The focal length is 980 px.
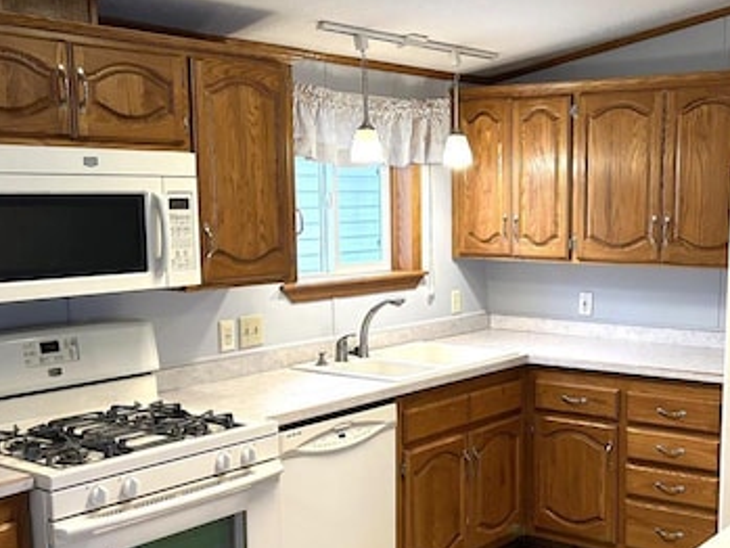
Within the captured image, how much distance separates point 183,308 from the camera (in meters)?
3.50

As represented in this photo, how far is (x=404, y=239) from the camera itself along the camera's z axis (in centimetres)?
441

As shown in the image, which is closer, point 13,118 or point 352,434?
point 13,118

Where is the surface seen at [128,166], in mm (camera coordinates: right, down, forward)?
(-648, -295, 2863)

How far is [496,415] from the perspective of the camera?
12.8 ft

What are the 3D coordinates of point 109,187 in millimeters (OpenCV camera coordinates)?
(-691, -233, 2826)

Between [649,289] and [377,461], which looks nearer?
[377,461]

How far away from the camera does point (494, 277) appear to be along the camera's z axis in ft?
15.7

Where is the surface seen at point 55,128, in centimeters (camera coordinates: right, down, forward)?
(-81, -38, 275)

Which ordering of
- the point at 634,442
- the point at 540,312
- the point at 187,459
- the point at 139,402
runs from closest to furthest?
the point at 187,459, the point at 139,402, the point at 634,442, the point at 540,312

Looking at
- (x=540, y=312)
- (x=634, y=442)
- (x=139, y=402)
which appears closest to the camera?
(x=139, y=402)

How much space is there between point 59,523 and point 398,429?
1.34 meters

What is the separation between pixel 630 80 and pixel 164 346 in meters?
2.09

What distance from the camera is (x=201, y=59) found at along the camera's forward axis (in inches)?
121

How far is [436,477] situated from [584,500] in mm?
716

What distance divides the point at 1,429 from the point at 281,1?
1.55 m

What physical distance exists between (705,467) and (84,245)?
2.32 m

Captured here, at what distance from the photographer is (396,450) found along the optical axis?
11.2 feet

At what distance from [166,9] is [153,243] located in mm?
802

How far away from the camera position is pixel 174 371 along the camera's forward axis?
3.46 meters

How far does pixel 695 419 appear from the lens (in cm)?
358

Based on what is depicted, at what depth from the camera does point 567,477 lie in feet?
13.0

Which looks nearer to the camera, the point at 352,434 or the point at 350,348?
the point at 352,434
